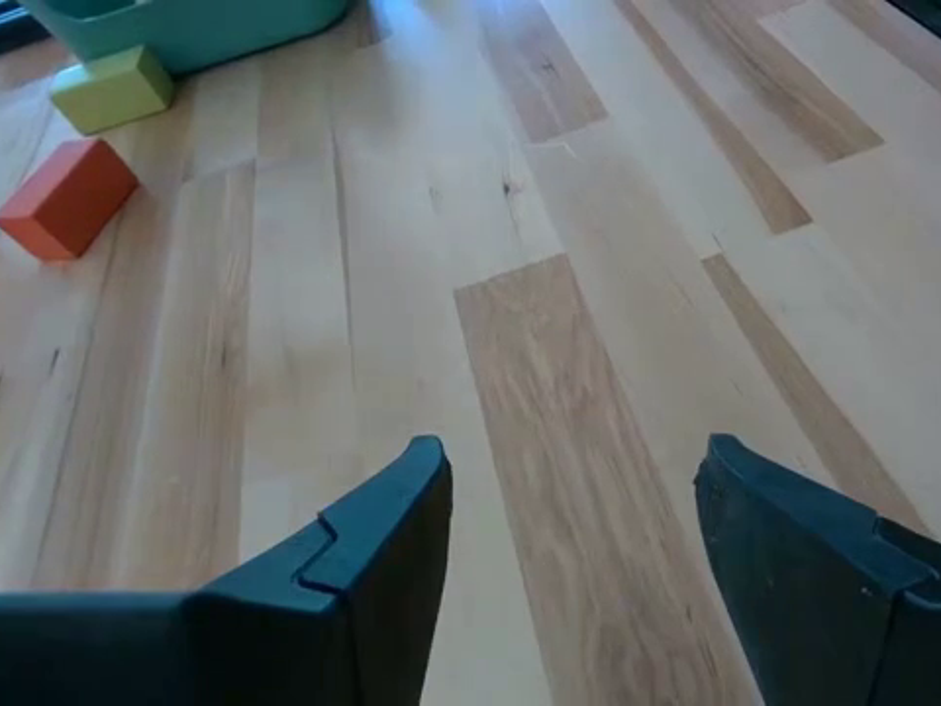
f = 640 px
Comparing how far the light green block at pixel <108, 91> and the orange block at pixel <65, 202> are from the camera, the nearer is the orange block.
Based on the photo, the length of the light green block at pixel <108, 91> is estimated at 6.8 centimeters.
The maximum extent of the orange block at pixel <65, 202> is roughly 6.7 centimeters.
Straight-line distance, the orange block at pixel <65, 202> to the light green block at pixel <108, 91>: 11.2 centimeters.
